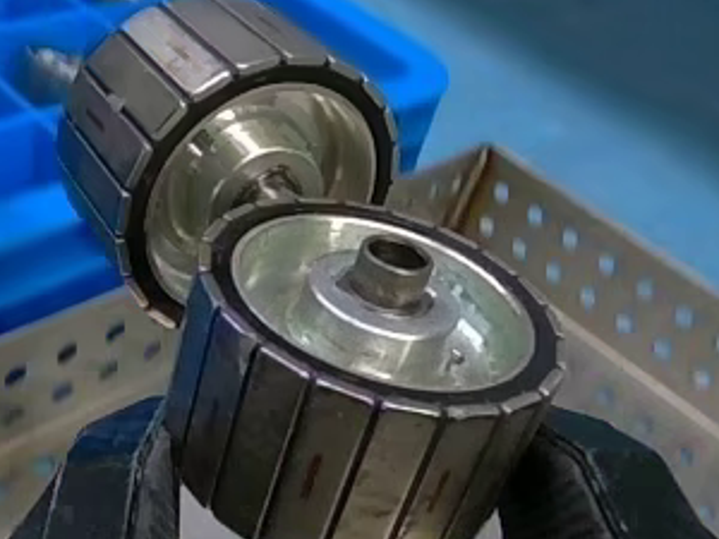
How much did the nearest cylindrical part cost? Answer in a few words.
Can't tell from the photo

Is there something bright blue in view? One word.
Yes

Which is at less depth: point (x=348, y=382) or point (x=159, y=137)?
Point (x=348, y=382).

Along the viewing direction, how far away is the metal roller at (x=358, y=386)?
77 mm.

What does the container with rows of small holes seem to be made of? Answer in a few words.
Perforated metal

